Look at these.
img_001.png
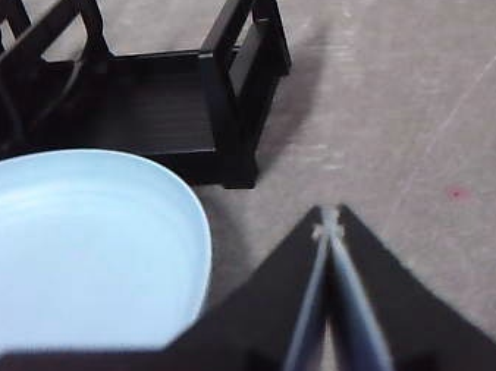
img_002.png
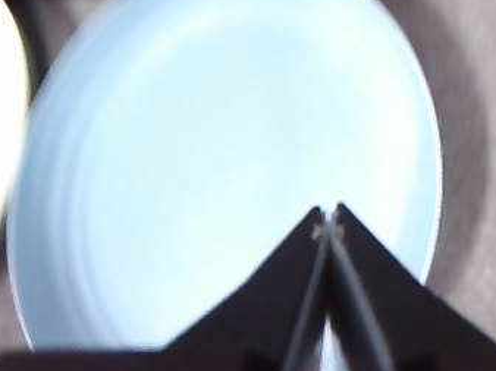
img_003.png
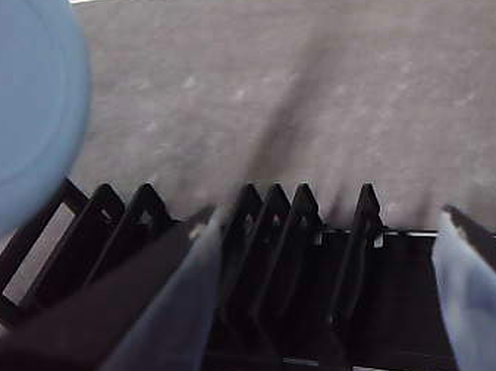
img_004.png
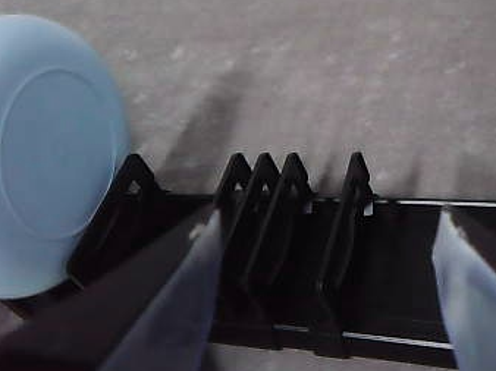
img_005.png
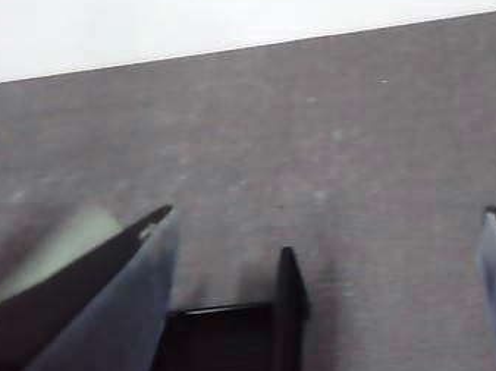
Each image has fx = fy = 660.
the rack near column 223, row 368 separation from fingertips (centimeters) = 42.4
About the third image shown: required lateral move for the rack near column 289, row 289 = left
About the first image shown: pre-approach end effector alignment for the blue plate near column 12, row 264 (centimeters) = left by 15.1 / down by 11.7
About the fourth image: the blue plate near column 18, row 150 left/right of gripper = left
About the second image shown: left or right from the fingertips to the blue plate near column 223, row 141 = left
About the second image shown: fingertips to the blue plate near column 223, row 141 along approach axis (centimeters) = 15.2
